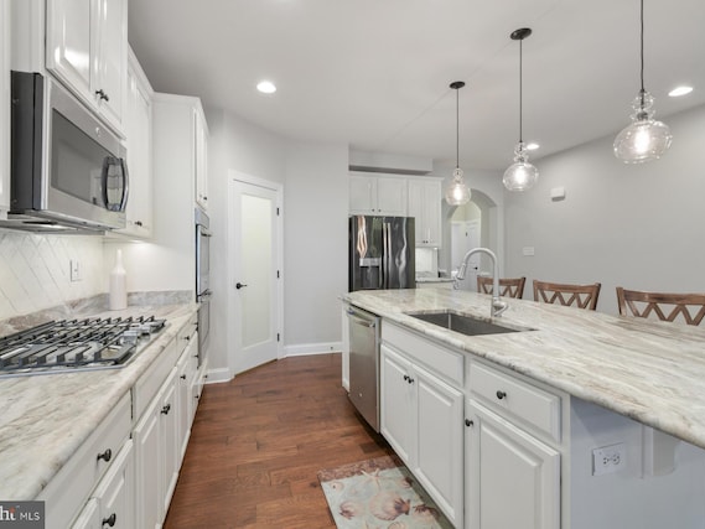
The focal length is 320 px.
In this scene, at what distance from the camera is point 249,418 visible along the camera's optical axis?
255cm

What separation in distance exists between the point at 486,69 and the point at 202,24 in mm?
2153

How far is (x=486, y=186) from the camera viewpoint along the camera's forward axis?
5.88m

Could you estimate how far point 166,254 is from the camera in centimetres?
248

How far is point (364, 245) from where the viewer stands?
4311 mm

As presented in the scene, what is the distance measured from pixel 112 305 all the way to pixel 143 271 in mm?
328

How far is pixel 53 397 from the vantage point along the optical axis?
840 mm

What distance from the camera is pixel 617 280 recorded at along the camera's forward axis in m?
4.13

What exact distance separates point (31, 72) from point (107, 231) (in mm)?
786

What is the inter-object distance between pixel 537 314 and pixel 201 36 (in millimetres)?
2840

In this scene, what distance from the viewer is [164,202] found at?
245 centimetres

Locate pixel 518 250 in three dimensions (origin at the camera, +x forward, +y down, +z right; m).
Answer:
(5.65, -0.24, 2.92)

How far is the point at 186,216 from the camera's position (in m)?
2.49

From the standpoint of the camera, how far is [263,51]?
241 centimetres

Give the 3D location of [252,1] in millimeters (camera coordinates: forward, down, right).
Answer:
(1932, -1559, -593)

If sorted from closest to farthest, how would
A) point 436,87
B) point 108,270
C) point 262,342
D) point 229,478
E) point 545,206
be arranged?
point 229,478
point 108,270
point 436,87
point 262,342
point 545,206

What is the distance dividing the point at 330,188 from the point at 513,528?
3.85 meters

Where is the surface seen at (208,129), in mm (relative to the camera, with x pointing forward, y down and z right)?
(3333, -1381, -1466)

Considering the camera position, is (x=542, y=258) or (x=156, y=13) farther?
(x=542, y=258)

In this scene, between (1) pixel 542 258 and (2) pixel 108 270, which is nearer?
(2) pixel 108 270

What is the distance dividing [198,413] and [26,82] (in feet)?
7.95

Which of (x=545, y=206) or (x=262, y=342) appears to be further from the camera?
(x=545, y=206)

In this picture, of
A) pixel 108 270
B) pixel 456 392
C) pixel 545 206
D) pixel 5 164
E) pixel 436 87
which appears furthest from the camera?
pixel 545 206
